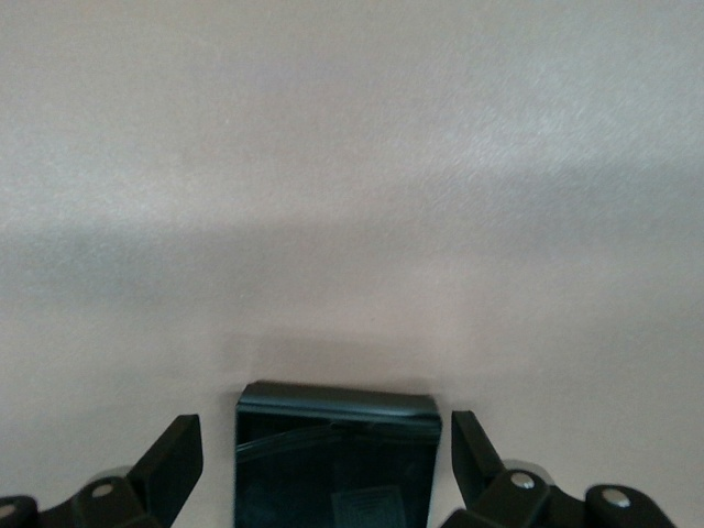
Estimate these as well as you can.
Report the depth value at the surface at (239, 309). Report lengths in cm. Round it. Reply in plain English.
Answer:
The surface at (239, 309) is at a depth of 16 centimeters.
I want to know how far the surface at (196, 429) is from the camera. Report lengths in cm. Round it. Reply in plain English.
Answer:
In this image, the depth of the surface at (196, 429) is roughly 14 centimeters.
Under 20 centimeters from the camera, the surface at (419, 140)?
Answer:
Yes.
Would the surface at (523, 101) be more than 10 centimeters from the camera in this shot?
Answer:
Yes.
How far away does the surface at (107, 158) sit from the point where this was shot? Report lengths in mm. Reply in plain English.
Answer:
The surface at (107, 158) lies at roughly 148 millimeters from the camera.
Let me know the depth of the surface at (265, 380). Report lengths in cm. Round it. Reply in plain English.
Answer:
The z-distance from the camera to the surface at (265, 380) is 16 centimeters.
